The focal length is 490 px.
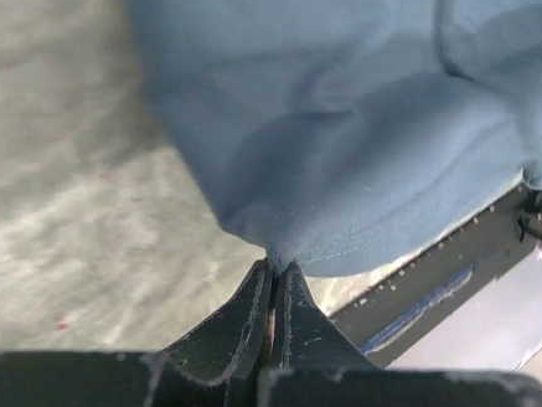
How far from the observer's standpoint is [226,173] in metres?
0.18

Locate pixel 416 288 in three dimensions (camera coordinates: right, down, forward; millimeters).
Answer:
(114, 67, 373)

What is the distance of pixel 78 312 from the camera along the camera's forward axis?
19.8 cm

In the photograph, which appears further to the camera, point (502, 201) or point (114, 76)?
point (502, 201)

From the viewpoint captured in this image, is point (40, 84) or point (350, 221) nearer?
point (40, 84)

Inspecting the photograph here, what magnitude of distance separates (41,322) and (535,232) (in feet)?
1.31

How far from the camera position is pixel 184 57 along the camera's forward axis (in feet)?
0.55

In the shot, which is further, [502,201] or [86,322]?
[502,201]

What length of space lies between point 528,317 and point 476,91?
0.57 m

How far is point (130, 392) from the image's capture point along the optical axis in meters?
0.03

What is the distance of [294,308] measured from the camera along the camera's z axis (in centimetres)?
10.3

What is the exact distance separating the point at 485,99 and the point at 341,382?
22.0 cm

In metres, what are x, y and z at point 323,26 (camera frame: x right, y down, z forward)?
(0.021, -0.070, 0.192)

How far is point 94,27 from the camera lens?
147mm

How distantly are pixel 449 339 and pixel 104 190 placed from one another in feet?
1.41

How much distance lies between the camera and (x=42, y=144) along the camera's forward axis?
0.512 ft

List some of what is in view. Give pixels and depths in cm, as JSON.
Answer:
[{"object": "t-shirt", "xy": [339, 65], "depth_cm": 19.9}]

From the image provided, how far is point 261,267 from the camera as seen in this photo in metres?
0.14
